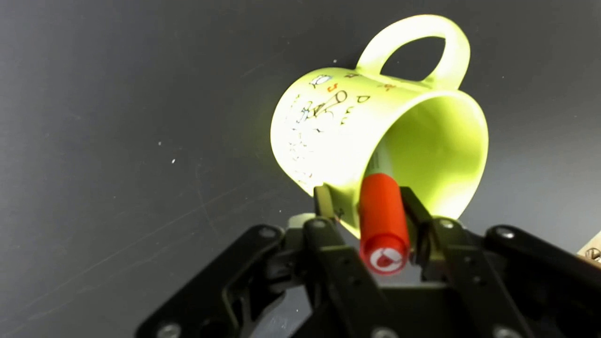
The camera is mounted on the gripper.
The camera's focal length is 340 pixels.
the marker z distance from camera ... 14.6 centimeters
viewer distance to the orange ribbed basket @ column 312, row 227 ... Not found
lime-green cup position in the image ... column 324, row 135
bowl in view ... No
